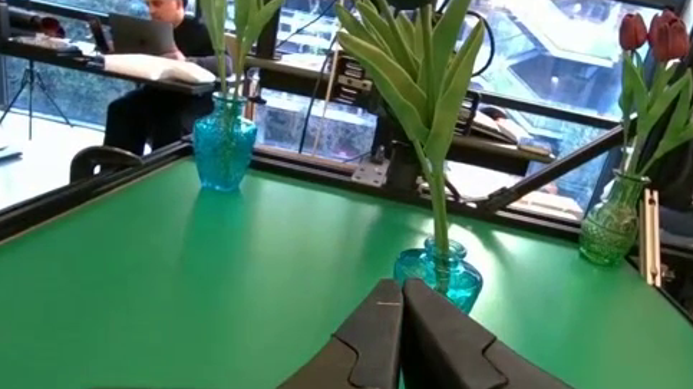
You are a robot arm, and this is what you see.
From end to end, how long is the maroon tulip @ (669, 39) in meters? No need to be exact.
About 0.06 m.

